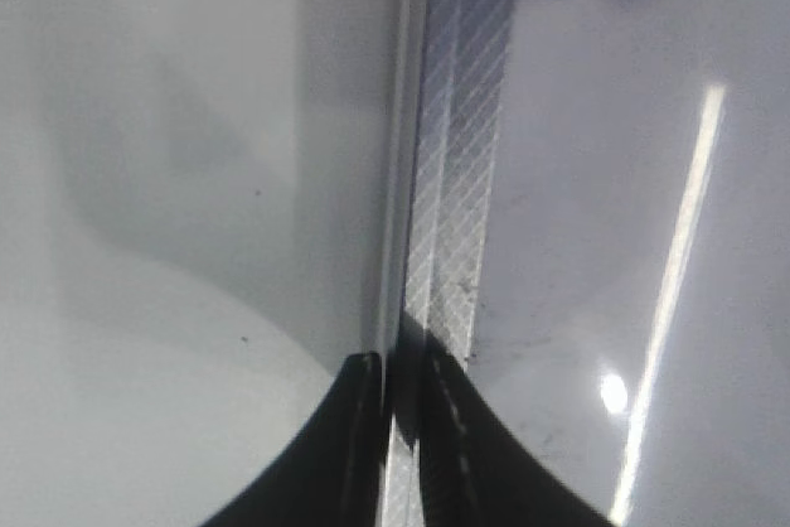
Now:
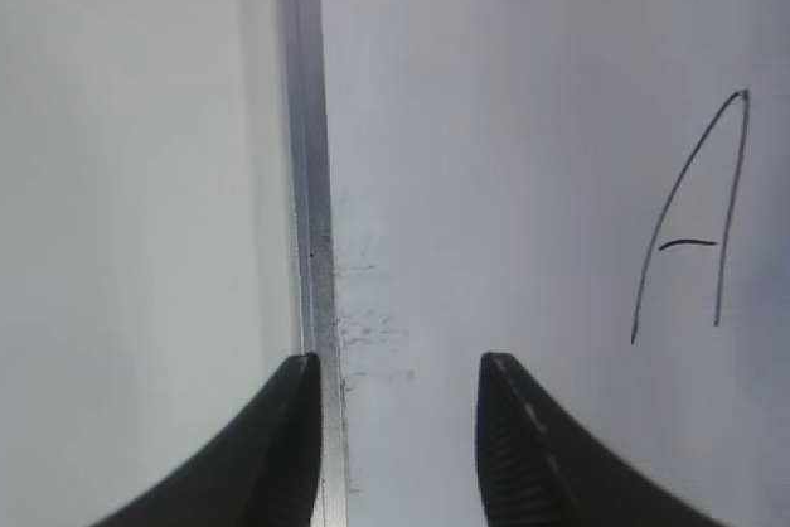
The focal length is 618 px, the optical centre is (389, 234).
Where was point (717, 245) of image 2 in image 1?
out of view
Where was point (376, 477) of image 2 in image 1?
out of view
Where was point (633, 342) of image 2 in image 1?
out of view
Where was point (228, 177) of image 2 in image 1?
[279, 73]
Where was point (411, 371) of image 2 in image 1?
[564, 453]
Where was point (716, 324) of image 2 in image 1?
out of view
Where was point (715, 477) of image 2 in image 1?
out of view
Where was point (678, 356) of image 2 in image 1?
out of view
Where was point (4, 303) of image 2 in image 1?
out of view
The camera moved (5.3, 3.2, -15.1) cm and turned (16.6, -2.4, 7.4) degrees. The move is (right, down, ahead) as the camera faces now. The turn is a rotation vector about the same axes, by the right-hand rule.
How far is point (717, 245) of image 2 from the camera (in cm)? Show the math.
Match in image 1: out of view, so can't triangulate
Depth ≈ 34.1 cm
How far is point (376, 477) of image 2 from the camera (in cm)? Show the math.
Match in image 1: out of view, so can't triangulate
Depth ≈ 29.0 cm
